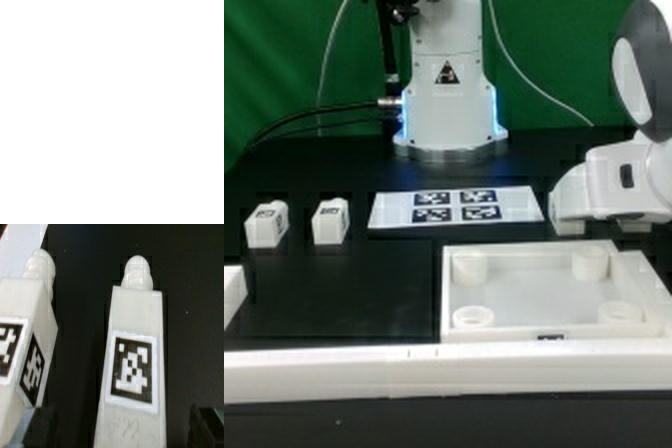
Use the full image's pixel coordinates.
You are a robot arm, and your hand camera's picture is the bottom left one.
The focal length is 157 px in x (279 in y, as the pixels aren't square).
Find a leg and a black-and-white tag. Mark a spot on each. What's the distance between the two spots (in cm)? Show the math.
Leg: pixel (135, 314), depth ≈ 8.9 cm
Black-and-white tag: pixel (133, 366), depth ≈ 7.8 cm
Offset across the image ≈ 1.6 cm
Depth offset = 8.9 - 7.8 = 1.1 cm
Distance = sqrt(offset across the image^2 + depth offset^2) = sqrt(1.6^2 + 1.1^2) = 1.9 cm
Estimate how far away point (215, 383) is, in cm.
10.6
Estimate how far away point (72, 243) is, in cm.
16.2
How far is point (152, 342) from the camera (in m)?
0.083
